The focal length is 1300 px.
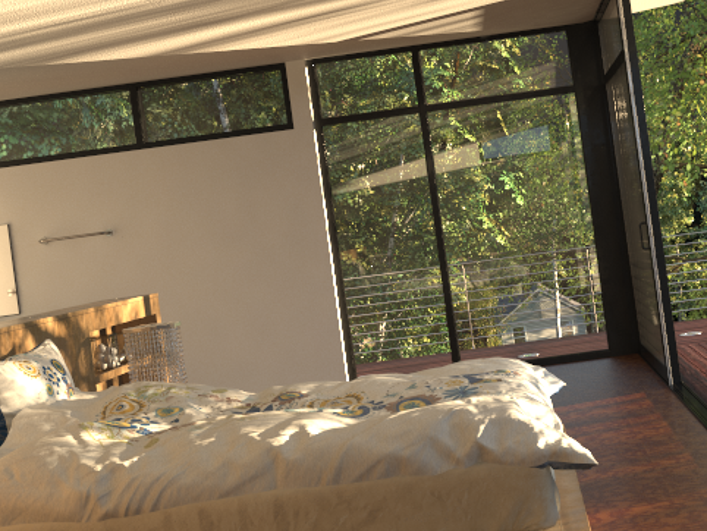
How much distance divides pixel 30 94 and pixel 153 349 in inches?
153

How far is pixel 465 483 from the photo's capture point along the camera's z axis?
3.62 metres

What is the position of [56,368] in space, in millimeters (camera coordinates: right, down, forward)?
(-1111, 386, 5085)

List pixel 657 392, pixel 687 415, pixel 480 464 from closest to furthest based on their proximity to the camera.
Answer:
pixel 480 464 < pixel 687 415 < pixel 657 392

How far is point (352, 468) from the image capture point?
368cm

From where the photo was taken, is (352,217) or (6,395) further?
(352,217)

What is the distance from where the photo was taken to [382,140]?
380 inches

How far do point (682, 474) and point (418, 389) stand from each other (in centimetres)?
140

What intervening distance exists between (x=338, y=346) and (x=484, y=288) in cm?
116

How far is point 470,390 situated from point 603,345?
5.45 metres

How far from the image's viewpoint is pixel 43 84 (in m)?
7.92

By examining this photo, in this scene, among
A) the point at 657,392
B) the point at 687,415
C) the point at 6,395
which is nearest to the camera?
the point at 6,395

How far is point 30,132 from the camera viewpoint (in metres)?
9.94

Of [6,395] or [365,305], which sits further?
[365,305]

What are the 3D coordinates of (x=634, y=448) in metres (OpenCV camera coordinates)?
(1.30, 0.85, 5.93)

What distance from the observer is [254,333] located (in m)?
9.70

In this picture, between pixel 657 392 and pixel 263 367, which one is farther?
pixel 263 367

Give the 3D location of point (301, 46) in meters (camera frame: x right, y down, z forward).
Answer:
(-0.29, -1.22, 7.25)

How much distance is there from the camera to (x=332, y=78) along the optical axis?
967 cm

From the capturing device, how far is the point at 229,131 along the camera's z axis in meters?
9.75

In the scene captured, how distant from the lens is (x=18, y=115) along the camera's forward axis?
994cm

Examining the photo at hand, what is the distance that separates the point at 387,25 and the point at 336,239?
2.77m

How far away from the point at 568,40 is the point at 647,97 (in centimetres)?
529
